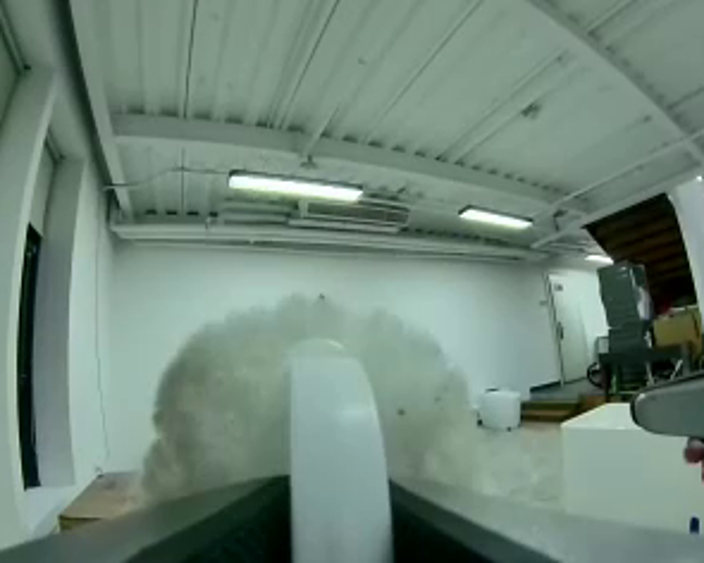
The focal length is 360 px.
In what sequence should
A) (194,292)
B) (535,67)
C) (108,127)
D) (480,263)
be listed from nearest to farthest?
(108,127) < (535,67) < (194,292) < (480,263)

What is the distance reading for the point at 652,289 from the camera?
4462 mm

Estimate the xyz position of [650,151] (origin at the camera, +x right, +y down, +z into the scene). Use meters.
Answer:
(3.180, -1.414, 3.179)

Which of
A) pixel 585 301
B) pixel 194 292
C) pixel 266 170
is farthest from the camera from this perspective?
pixel 585 301

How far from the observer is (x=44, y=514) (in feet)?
3.68

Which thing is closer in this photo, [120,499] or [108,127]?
[120,499]

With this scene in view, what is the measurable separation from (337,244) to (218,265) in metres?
1.41

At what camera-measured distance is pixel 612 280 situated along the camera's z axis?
4.40 m

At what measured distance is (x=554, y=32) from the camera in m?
1.66

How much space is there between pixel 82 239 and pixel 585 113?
4014 millimetres

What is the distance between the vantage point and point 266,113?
2.43m

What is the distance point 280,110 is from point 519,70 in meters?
1.70

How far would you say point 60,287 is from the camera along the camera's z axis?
1.79 m

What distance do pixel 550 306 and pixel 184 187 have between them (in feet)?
19.63

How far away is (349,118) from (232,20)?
1.14m

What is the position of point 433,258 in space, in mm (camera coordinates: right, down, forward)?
(1137, -321, 5015)

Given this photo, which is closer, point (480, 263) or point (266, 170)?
point (266, 170)

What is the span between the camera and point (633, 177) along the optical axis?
3.67m

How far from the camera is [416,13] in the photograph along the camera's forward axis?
179.0cm

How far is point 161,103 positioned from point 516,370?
18.310ft

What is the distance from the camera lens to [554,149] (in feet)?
10.48

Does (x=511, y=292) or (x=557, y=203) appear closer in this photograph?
(x=557, y=203)

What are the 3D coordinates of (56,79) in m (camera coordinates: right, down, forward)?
(-1.413, -1.010, 1.318)
